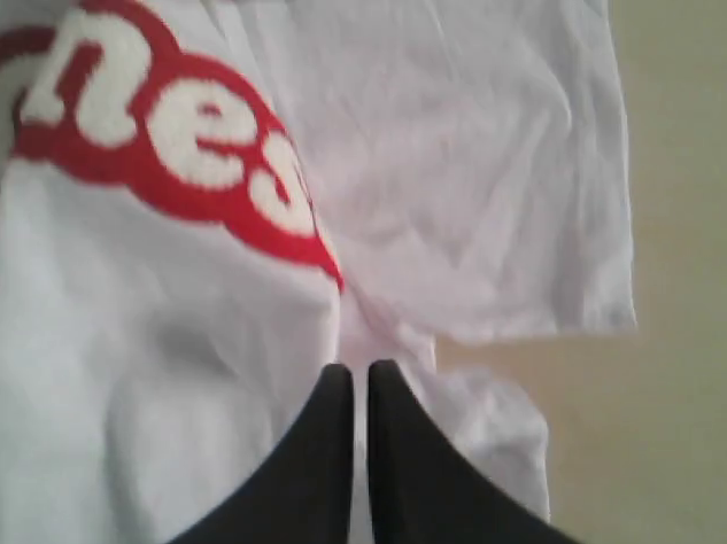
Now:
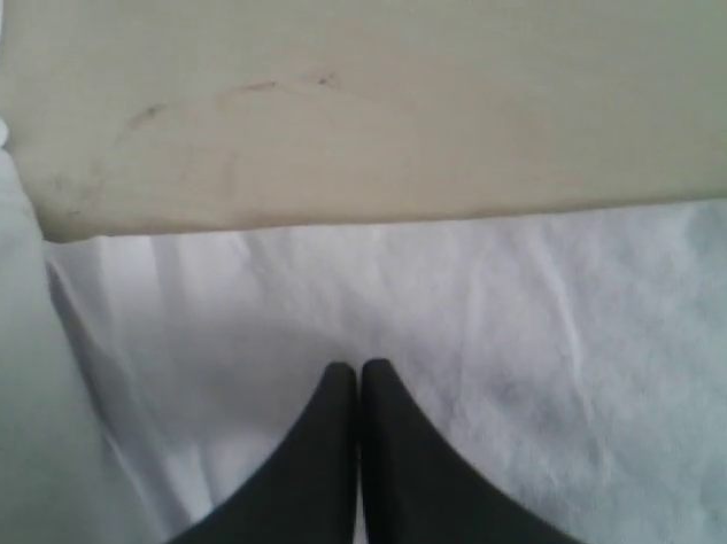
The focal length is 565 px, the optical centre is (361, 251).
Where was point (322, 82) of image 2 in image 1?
out of view
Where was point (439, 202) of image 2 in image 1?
out of view
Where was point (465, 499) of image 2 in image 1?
on the gripper
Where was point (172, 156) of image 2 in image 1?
out of view
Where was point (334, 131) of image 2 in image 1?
out of view
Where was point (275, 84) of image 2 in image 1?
out of view
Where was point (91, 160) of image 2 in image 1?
out of view
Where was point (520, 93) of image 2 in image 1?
out of view
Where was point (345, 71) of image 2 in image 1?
out of view
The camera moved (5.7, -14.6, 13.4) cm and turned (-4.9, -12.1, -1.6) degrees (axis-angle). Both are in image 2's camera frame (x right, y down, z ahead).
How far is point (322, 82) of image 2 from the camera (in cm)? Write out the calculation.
Same point in image 1: out of view, so can't triangulate
Depth by eye ≈ 13.9 cm
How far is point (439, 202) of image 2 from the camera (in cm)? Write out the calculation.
Same point in image 1: out of view, so can't triangulate
Depth by eye ≈ 12.9 cm
